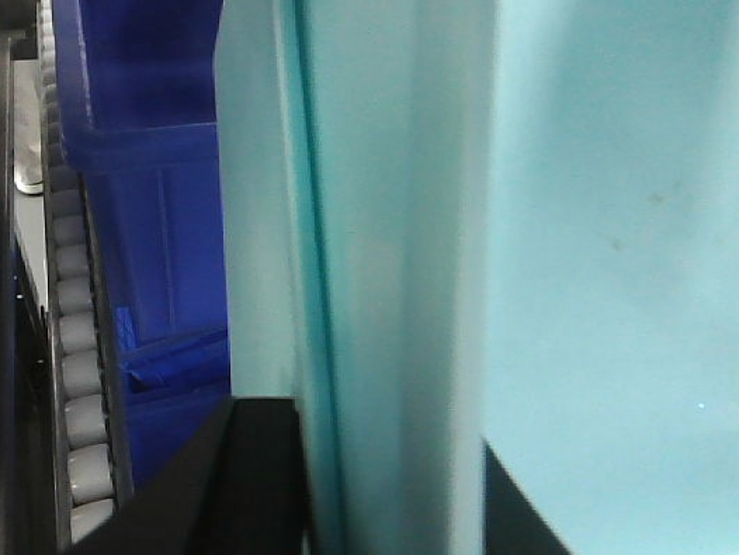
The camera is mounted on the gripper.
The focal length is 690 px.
What is the depth value of the pale turquoise bin at (571, 240)?
Answer: 0.184 m
distance the point at (76, 375) and the point at (403, 486)
Answer: 0.421 m
Straight-line distance, the point at (389, 512) to the pale turquoise bin at (571, 240)?
Answer: 0.119 m
Would you say the point at (714, 162) lies more than 0.3 m from where the camera is?
Answer: no
Can you tell how far the point at (76, 375) is from the camera?
Answer: 0.450 m
Camera-to-point at (260, 493) range?
Answer: 0.086 m
How much distance lies between the point at (260, 493) and the point at (426, 316), point to point?
Answer: 0.032 m
